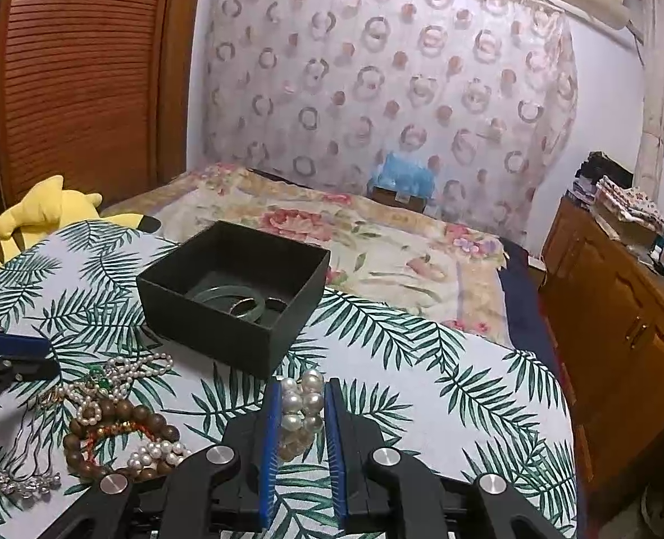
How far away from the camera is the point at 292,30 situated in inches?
69.33

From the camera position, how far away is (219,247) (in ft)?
1.17

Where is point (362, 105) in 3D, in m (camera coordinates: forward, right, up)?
(1.914, 0.197, 0.989)

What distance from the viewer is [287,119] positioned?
6.718ft

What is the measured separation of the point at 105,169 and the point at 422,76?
169.7 cm

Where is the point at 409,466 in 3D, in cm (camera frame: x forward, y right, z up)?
(6.9, 1.9, -4.5)

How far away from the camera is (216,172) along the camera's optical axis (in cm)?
144.1

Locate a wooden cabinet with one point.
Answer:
(642, 330)

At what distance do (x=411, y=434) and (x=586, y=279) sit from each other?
5.361ft

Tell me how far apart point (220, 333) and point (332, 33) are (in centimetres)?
209.2

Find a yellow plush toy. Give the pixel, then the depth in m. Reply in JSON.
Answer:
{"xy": [35, 212], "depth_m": 0.545}

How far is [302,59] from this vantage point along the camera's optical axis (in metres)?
1.84

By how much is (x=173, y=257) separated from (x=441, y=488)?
293 millimetres

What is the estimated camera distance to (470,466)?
21.4cm

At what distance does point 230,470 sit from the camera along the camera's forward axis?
67mm

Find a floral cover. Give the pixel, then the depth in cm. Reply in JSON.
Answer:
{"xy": [361, 240], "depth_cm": 117.3}

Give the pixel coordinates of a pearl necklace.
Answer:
(302, 403)

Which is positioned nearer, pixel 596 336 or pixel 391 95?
pixel 596 336

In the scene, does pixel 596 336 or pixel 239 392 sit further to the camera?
pixel 596 336

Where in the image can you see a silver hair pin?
(24,482)

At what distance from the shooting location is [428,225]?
1.37 meters

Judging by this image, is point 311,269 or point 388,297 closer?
point 311,269
